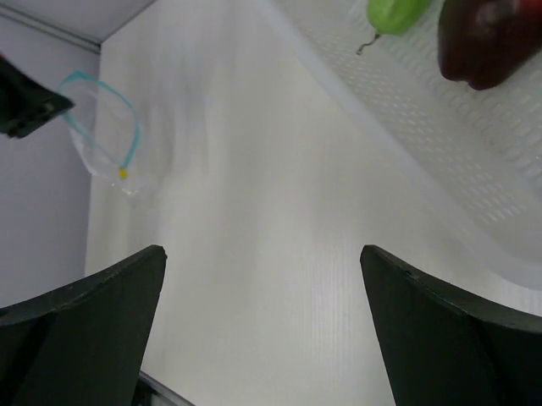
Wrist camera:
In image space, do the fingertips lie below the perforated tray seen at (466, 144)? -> Yes.
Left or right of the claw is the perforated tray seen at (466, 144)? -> For the perforated tray seen at (466, 144), it's right.
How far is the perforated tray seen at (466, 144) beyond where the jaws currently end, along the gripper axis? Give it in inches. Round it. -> Around 5in to go.
